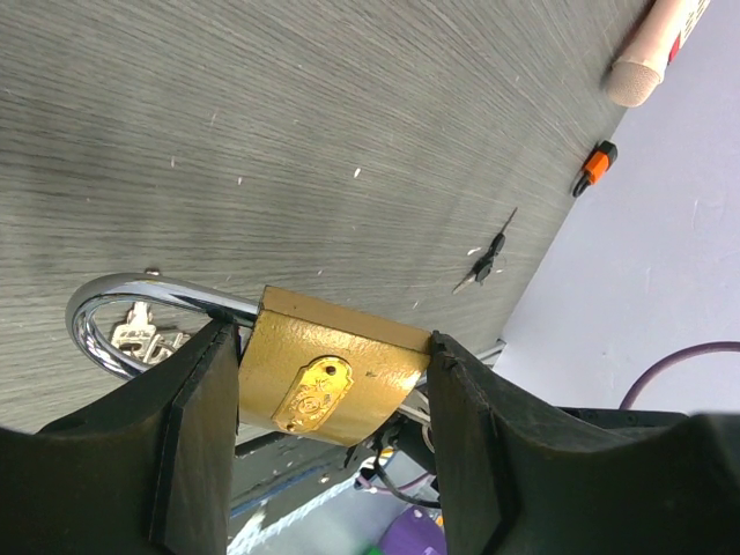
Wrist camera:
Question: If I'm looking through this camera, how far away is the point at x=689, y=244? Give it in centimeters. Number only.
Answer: 66.2

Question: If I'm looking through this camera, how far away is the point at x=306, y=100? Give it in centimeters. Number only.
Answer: 22.0

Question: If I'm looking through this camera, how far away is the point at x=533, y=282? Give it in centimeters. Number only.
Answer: 76.7

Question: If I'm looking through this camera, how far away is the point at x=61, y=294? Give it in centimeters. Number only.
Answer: 17.4

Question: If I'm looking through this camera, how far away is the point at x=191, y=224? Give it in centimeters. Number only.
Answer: 20.4

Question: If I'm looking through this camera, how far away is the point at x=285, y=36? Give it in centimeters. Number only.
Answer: 19.4

